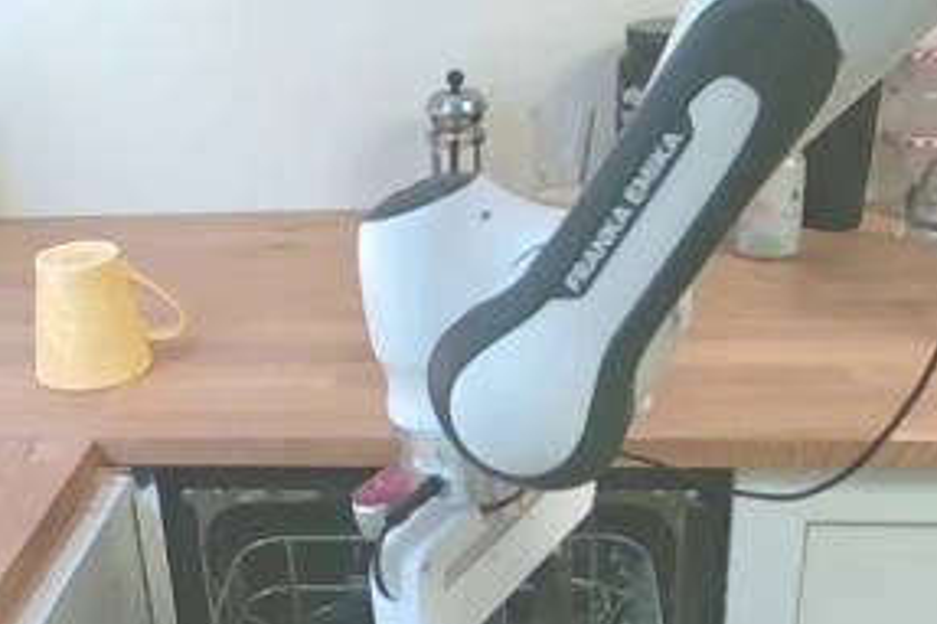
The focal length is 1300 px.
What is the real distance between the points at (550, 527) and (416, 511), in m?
0.127
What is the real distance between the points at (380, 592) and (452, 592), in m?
0.042
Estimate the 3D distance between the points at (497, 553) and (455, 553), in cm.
4.1
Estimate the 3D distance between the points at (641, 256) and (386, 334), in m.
0.193
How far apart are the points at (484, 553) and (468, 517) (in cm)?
3.0
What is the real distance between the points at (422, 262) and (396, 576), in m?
0.175
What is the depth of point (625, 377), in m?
0.587
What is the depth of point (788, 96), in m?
0.523
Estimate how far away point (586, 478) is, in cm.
62.1
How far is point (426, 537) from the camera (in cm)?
72.7
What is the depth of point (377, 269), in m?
0.714
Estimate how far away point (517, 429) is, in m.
0.602
